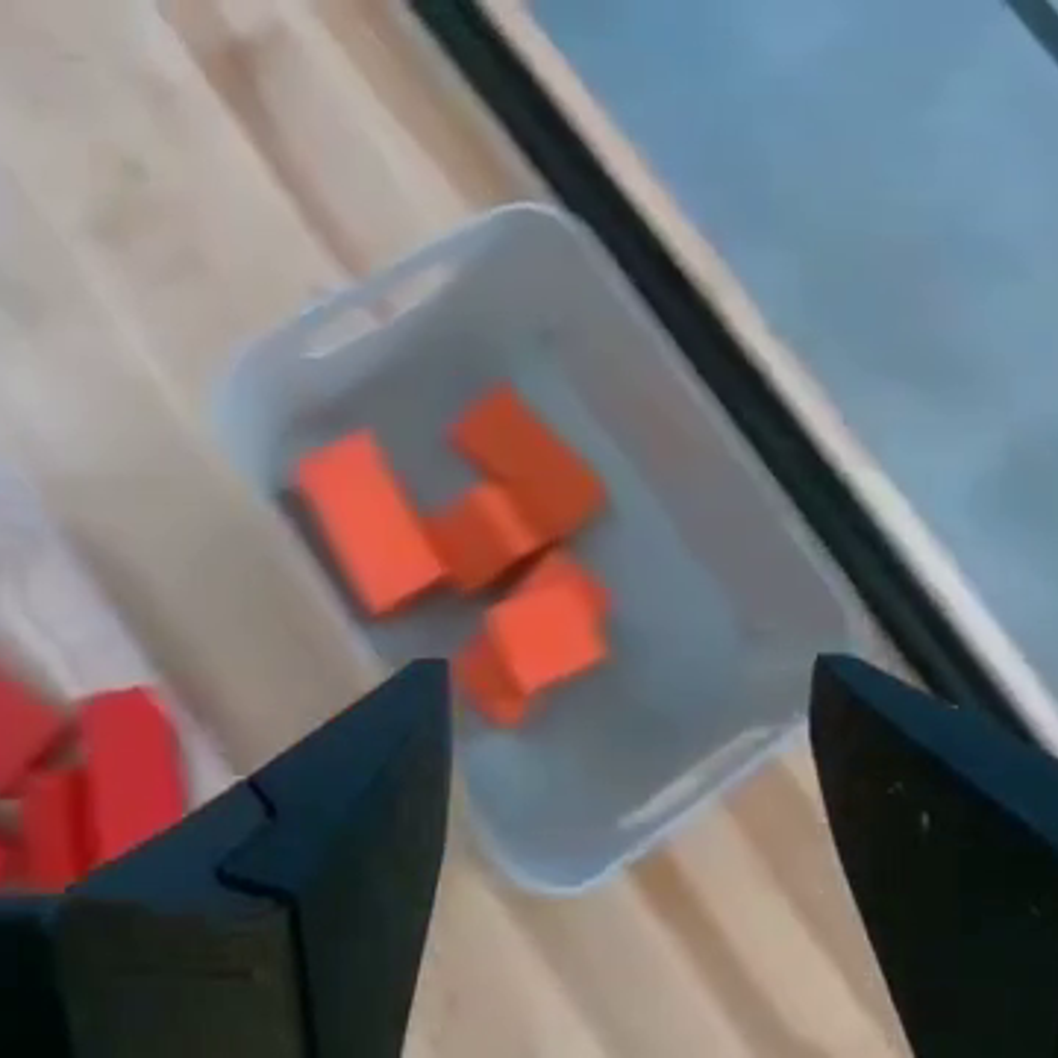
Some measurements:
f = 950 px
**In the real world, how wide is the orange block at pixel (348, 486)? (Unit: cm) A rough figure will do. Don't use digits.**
three centimetres

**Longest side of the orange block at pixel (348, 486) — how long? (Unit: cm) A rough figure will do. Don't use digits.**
six centimetres

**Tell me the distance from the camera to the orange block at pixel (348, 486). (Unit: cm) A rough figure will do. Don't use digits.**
thirty-four centimetres

